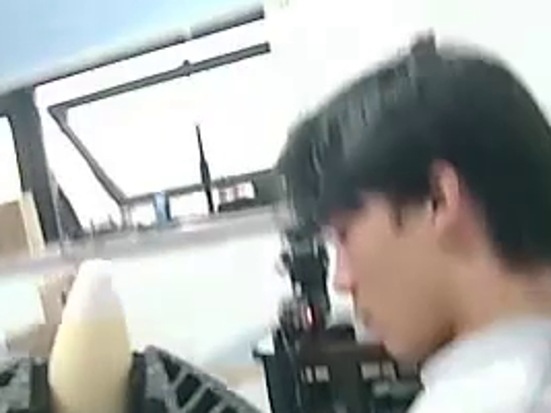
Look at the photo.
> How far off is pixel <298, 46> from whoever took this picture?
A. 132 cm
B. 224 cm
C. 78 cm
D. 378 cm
B. 224 cm
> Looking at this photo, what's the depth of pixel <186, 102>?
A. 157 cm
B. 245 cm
B. 245 cm
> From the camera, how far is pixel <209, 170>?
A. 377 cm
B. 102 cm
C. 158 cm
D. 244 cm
D. 244 cm
